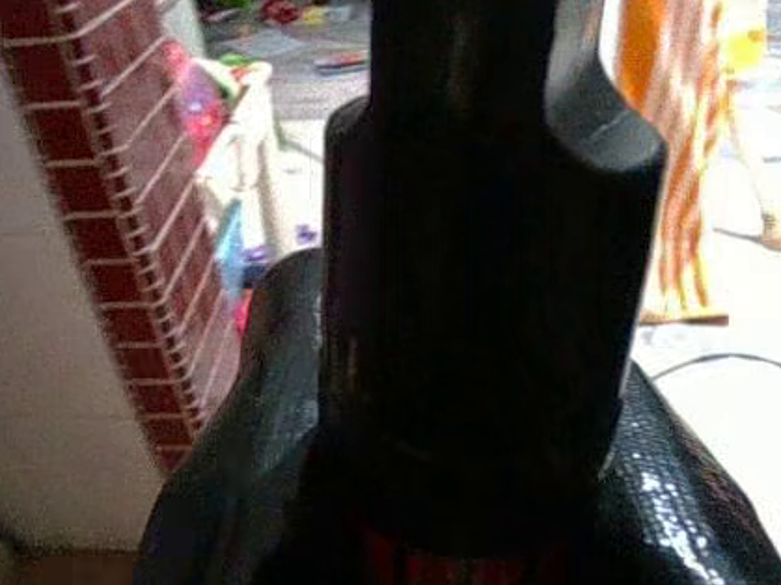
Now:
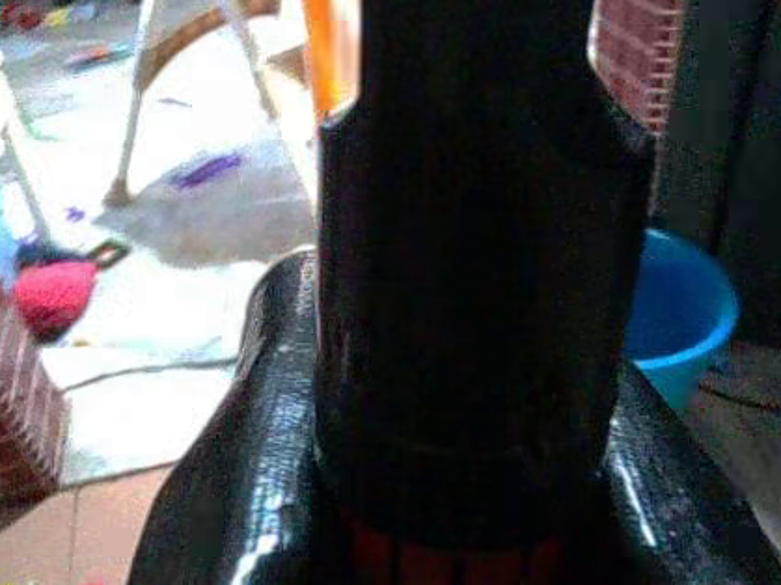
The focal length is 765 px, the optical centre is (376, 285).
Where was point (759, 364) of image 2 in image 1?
out of view
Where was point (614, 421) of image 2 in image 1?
on the gripper
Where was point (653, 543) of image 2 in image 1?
on the gripper
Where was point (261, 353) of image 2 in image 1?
on the gripper
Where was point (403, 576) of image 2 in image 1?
on the gripper
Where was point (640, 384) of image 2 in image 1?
on the gripper
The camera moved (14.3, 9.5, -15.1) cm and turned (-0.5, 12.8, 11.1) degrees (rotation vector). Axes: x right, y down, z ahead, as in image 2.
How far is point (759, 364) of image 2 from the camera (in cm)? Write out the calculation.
In image 1: out of view, so can't triangulate
Depth by eye: about 103.6 cm
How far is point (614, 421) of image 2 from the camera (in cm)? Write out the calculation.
In image 1: it moves with the camera, so can't triangulate
Depth by eye: about 6.5 cm
